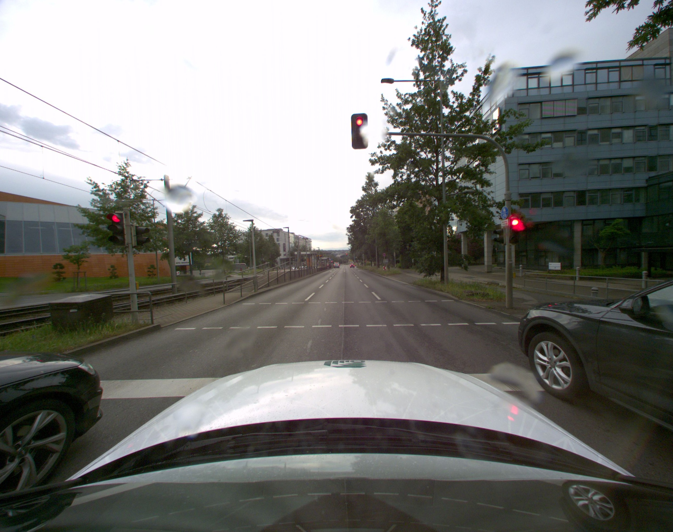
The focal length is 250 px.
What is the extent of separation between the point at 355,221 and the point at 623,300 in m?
43.6

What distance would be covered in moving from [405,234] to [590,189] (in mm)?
26332

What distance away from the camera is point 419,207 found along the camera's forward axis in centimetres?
1532

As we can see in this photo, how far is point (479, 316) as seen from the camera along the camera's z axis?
7.27 meters

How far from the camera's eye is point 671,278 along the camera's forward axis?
202 cm

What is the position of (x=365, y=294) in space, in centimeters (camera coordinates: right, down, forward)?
(123, 153, 1290)

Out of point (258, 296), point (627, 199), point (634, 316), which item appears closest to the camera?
point (634, 316)

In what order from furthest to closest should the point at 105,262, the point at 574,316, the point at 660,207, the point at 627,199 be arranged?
the point at 105,262, the point at 627,199, the point at 660,207, the point at 574,316

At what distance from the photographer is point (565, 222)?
33348 mm

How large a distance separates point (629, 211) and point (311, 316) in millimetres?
40351

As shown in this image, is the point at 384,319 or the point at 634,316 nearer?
the point at 634,316

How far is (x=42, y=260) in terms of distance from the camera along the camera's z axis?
114ft

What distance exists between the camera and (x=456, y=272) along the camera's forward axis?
3520 centimetres

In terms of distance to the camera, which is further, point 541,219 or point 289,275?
point 541,219

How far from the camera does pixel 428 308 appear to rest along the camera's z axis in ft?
28.6

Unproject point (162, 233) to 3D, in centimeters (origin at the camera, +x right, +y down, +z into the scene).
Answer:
(-2435, -415, 3439)

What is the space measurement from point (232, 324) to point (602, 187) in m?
40.4

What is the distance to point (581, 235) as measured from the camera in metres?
29.3

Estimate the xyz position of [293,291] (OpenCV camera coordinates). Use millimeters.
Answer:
(-2873, 1595, 15044)

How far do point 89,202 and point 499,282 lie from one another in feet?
133

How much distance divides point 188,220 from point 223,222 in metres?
12.9

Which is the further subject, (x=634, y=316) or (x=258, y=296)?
(x=258, y=296)

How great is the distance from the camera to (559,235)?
1176 inches
